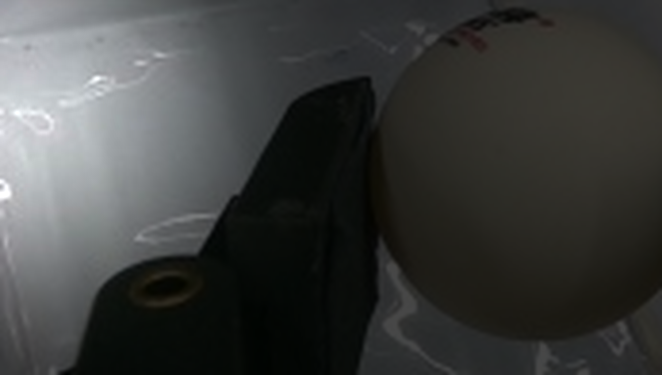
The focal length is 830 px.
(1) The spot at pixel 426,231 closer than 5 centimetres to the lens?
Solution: No
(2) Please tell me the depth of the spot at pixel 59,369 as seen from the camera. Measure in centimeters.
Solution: 30.8 centimetres
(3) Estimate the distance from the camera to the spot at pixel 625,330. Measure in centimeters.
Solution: 33.0 centimetres
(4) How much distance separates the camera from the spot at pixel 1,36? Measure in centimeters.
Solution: 34.5 centimetres
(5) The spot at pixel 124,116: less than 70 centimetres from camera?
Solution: Yes
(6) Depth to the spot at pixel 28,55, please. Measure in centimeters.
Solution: 34.4 centimetres
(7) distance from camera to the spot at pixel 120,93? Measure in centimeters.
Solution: 34.3 centimetres
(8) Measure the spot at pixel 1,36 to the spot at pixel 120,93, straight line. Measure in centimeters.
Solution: 5.1 centimetres
